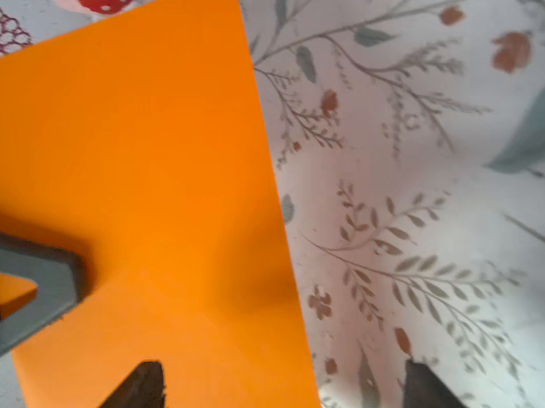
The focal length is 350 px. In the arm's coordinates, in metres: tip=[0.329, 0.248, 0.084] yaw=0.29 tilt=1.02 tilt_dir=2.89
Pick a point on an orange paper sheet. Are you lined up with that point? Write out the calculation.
Orange paper sheet: at (110, 127)
Where the gripper would land if lowered vertically: (423, 322)
Error right in the image ≈ -0.059 m
Error up in the image ≈ 0.069 m
Image right, in the arm's axes = (cos(yaw), sin(yaw)) = (cos(0.29), sin(0.29)) = (0.958, 0.286)
Image up, in the arm's axes = (-sin(yaw), cos(yaw)) = (-0.286, 0.958)
Move = error right × image right + error up × image up = -0.059 × (0.958, 0.286) + 0.069 × (-0.286, 0.958) = (-0.076, 0.049) m
New position = tip + move = (0.329, 0.248) + (-0.076, 0.049) = (0.253, 0.297) m
Distance to move = √((-0.076)² + 0.049²) = 0.090 m
Lined up (within 0.02 m)? 0.090 ≥ 0.02, so no
